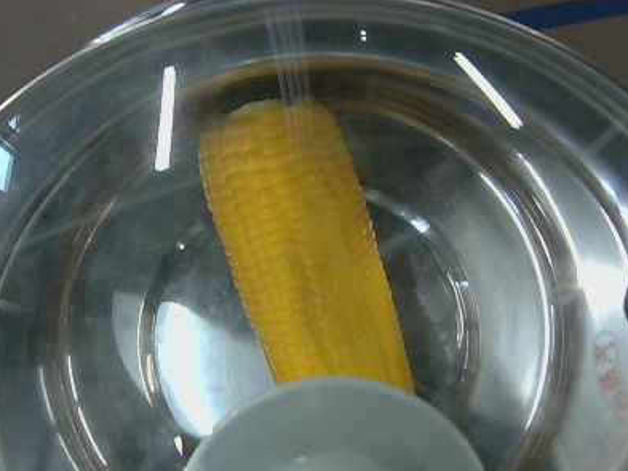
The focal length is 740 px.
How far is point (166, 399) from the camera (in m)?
0.30
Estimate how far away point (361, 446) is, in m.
0.15
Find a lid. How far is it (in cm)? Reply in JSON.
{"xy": [55, 345], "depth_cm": 24.4}
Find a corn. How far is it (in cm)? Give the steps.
Position in the image: (285, 197)
Edges: (235, 278), (372, 234)
Apparent size = sqrt((372 - 235)^2 + (278 - 234)^2) = 144 px
Real size ≈ 4.8 cm
Depth = focal length * real size / apparent size = 740 * 4.8 / 144 = 24.7 cm
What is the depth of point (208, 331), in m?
0.30
